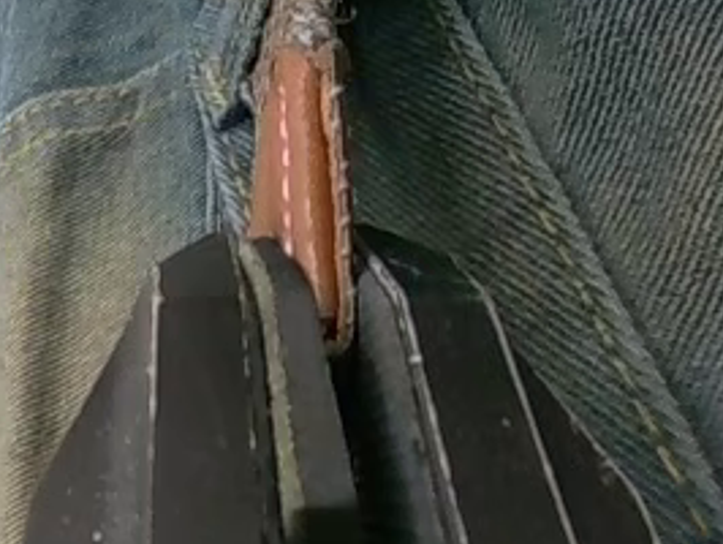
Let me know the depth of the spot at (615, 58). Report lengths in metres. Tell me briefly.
Roughly 0.115 m.
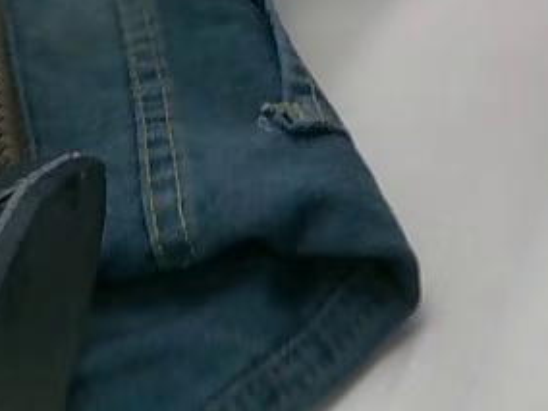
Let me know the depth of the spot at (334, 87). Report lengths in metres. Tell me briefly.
Roughly 0.248 m.
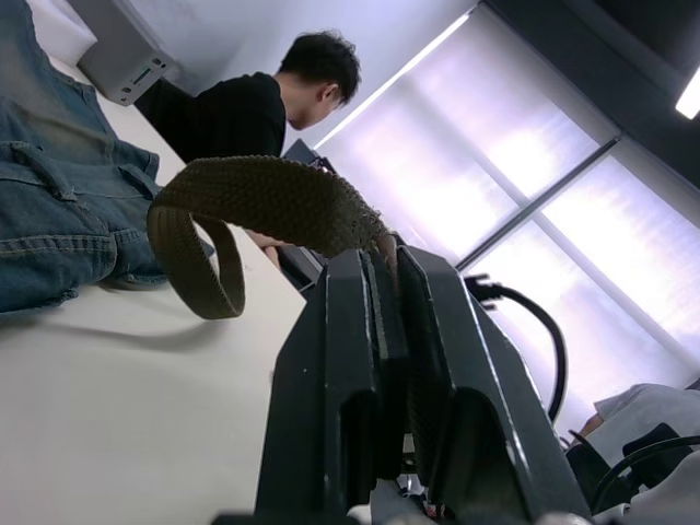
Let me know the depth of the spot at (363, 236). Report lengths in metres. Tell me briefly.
Roughly 0.105 m.
